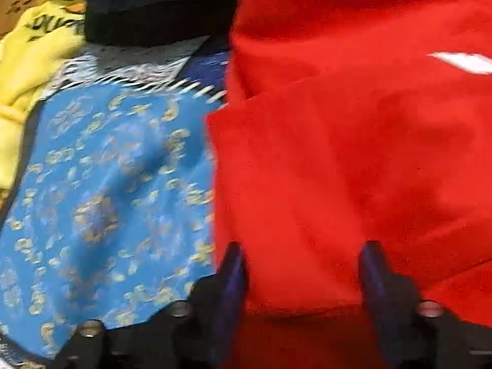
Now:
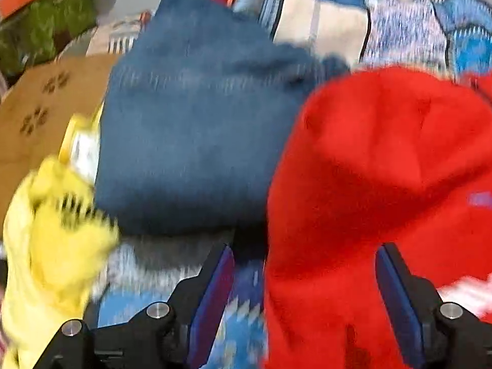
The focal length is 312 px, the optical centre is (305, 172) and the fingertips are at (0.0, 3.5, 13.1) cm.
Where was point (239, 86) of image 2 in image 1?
out of view
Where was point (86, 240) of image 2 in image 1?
[46, 45]
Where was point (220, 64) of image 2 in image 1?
out of view
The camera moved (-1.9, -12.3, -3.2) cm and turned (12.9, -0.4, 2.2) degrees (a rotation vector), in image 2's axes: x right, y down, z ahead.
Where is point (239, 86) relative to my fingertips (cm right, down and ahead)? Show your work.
Same point in image 1: out of view, so can't triangulate
Depth by eye ≈ 27.0 cm
Right of the camera ≈ -6.0 cm
Down from the camera ≈ -7.7 cm
Offset = (right, down, depth) - fingertips = (-6.0, -7.7, 27.0) - (0.0, 3.5, 13.1) = (-6.0, -11.2, 13.9) cm
If I closed now, would that point be between the fingertips? no
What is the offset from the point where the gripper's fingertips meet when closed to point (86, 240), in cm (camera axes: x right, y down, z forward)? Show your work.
Same point in image 1: (46, 45)
Lens distortion: too large to triangulate
Depth by eye ≈ 23.7 cm
Right of the camera ≈ -20.9 cm
Down from the camera ≈ 6.5 cm
Offset = (right, down, depth) - fingertips = (-20.9, 6.5, 23.7) - (0.0, 3.5, 13.1) = (-20.9, 3.0, 10.6) cm
If I closed now, would that point be between the fingertips? no
